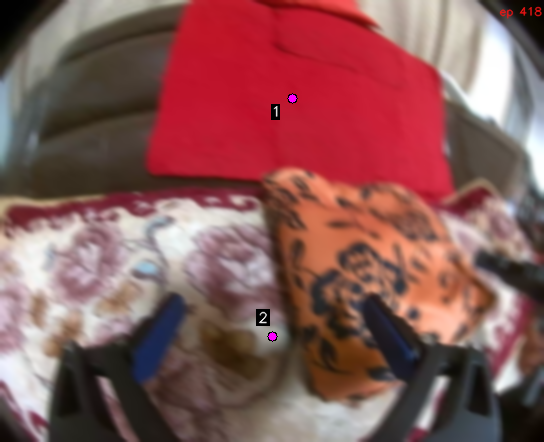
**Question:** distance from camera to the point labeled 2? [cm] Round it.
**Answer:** 17 cm

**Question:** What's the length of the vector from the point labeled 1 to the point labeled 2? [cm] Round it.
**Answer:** 43 cm

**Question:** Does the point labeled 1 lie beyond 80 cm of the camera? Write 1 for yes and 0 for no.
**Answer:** 0

